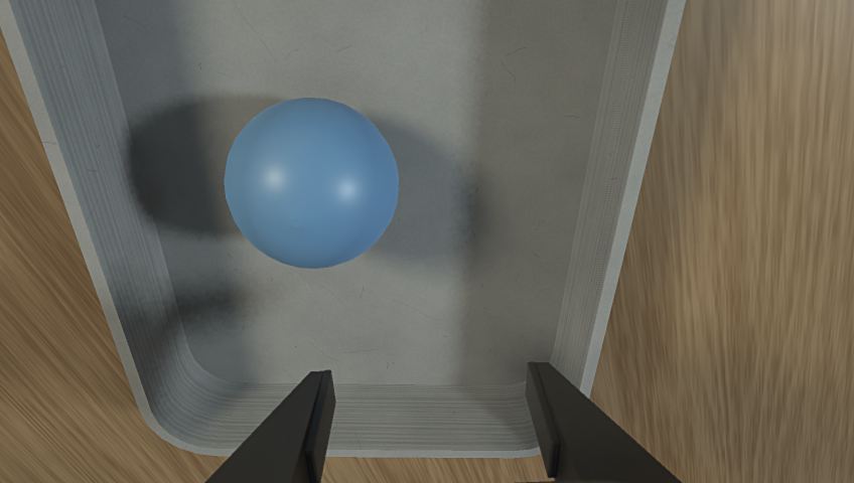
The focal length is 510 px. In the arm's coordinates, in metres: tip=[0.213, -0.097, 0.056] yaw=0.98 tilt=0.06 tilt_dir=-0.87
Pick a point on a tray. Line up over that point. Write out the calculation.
Tray: at (458, 253)
Where the gripper would land: (427, 249)
Error right in the picture ≈ 0.013 m
Error up in the picture ≈ -0.002 m
Picture right, in the arm's axes = (cos(yaw), sin(yaw)) = (cos(0.98), sin(0.98)) = (0.557, 0.830)
Picture up, in the arm's axes = (-sin(yaw), cos(yaw)) = (-0.830, 0.557)
Move = error right · picture right + error up · picture up = 0.013 · (0.557, 0.830) + (-0.002) · (-0.830, 0.557) = (0.009, 0.010) m
New position = tip + move = (0.213, -0.097) + (0.009, 0.010) = (0.222, -0.087) m
Length of the move = √(0.009² + 0.010²) = 0.013 m
Lined up already (within 0.02 m)? 0.013 < 0.02, so yes
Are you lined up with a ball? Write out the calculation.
Ball: at (311, 182)
Where the gripper would land: (427, 249)
Error right in the picture ≈ -0.032 m
Error up in the picture ≈ 0.055 m
Picture right, in the arm's axes = (cos(yaw), sin(yaw)) = (cos(0.98), sin(0.98)) = (0.557, 0.830)
Picture up, in the arm's axes = (-sin(yaw), cos(yaw)) = (-0.830, 0.557)
Move = error right · picture right + error up · picture up = -0.032 · (0.557, 0.830) + 0.055 · (-0.830, 0.557) = (-0.063, 0.004) m
New position = tip + move = (0.213, -0.097) + (-0.063, 0.004) = (0.150, -0.093) m
Length of the move = √((-0.063)² + 0.004²) = 0.063 m
Lined up (within 0.02 m)? 0.063 ≥ 0.02, so no
